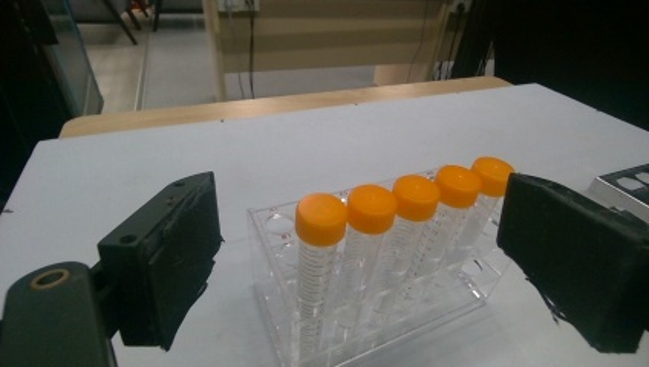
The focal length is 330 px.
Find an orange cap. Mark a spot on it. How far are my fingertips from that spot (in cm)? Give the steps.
Where the fingertips would meet: pixel (353, 189), depth ≈ 11.2 cm
Orange cap: pixel (320, 210), depth ≈ 13.2 cm
Ahead = object depth - fingertip depth = 13.2 - 11.2 = 2.0 cm
Right of the fingertips ≈ -1.1 cm
Down from the fingertips ≈ 0.9 cm
Distance = sqrt(ahead^2 + right^2 + down^2) = sqrt(2.0^2 + (-1.1)^2 + 0.9^2) = 2.5 cm
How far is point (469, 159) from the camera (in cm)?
40.3
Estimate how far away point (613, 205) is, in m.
0.25
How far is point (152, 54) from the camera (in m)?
2.82
